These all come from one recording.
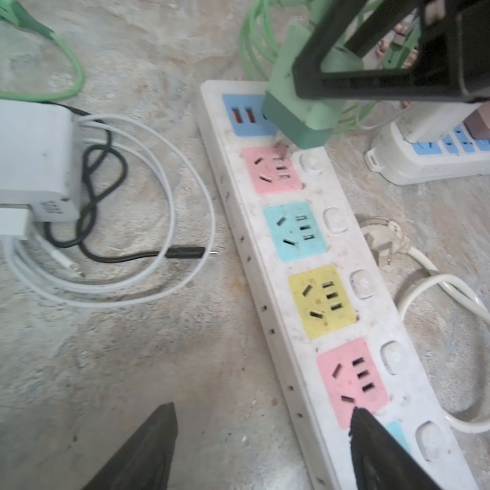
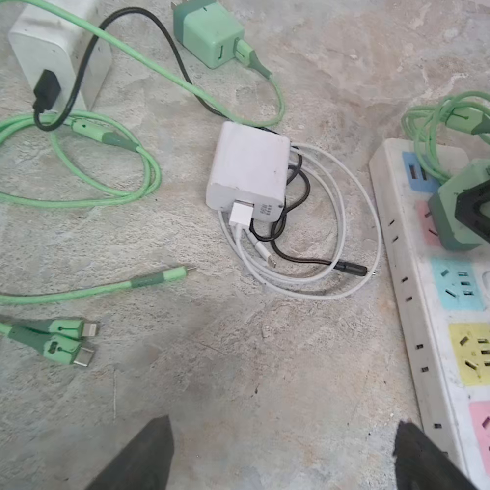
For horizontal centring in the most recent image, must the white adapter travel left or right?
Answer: Right.
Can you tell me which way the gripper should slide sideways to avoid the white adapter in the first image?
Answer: Right.
